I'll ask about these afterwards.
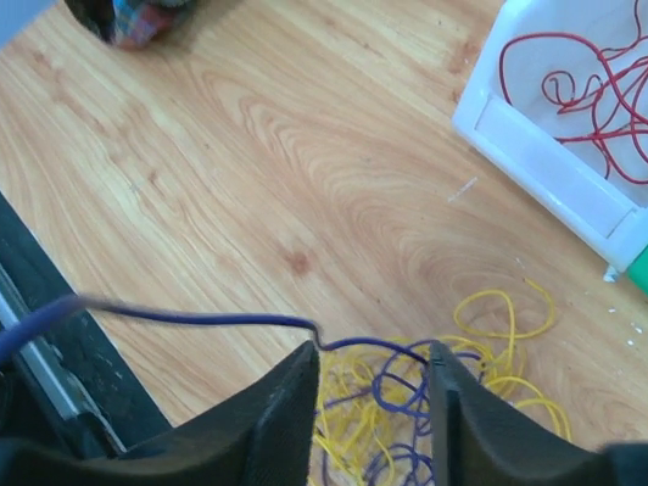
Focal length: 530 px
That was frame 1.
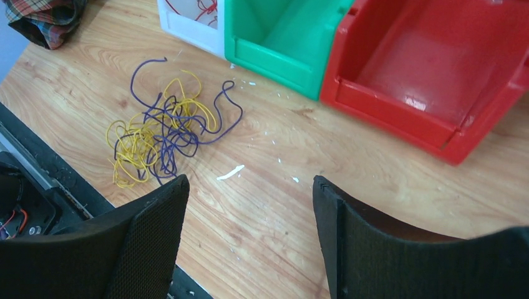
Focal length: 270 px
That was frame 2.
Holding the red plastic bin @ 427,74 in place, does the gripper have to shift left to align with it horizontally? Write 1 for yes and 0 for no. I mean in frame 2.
0
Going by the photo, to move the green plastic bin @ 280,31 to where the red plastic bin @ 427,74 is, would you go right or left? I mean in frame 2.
right
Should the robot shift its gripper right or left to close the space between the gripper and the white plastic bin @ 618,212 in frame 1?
right
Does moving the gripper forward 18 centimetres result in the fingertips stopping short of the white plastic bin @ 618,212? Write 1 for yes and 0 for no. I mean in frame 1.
0
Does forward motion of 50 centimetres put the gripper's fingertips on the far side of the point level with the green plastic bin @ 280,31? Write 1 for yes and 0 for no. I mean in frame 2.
1
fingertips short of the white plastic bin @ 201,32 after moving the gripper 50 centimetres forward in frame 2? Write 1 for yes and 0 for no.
0
